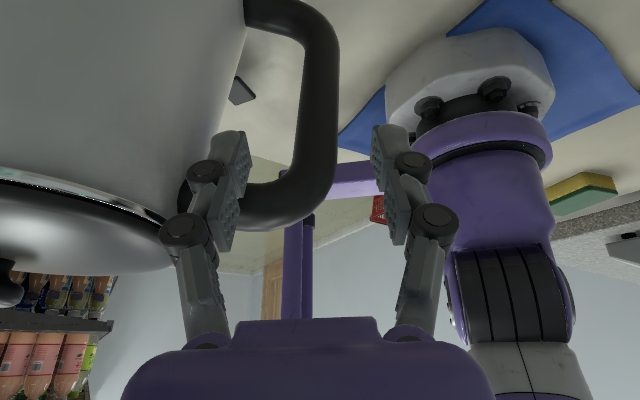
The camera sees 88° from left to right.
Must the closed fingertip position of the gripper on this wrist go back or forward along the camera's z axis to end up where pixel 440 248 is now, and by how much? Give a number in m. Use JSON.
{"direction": "back", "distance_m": 0.038}

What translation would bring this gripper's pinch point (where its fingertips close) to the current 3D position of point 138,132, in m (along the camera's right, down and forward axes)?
(-0.067, -0.011, -0.001)

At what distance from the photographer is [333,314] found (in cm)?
323.1

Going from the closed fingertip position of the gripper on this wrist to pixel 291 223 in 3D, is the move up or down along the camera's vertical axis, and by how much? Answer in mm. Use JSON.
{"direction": "down", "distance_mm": 26}

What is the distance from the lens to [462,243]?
25.9cm

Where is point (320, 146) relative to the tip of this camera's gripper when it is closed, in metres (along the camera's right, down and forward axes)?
(0.004, -0.012, 0.036)

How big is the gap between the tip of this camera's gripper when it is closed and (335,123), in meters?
0.06

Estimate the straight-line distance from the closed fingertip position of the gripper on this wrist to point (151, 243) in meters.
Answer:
0.07

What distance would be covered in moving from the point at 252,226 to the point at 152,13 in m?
0.10

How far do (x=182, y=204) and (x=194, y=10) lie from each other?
95mm

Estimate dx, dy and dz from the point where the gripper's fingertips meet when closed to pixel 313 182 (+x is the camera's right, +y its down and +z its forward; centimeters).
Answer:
(0.1, 0.7, 2.8)

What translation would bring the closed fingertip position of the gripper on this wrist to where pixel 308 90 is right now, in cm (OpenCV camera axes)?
(-0.2, -4.5, 5.3)

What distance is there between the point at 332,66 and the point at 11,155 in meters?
0.15

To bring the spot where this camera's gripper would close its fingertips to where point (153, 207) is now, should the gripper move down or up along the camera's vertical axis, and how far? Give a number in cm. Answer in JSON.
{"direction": "down", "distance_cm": 1.8}

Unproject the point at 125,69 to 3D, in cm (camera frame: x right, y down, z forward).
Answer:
(-7.5, -5.1, 12.8)

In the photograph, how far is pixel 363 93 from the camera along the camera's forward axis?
345mm

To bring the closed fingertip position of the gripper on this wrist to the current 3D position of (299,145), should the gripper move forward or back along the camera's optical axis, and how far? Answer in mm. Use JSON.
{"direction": "forward", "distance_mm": 39}

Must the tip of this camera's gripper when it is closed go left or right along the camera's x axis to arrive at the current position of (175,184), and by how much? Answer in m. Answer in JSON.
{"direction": "left", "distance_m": 0.060}

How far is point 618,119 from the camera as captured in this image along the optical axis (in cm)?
38.7

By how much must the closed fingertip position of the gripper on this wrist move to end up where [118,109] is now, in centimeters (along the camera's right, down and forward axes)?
(-7.2, -1.9, -0.6)
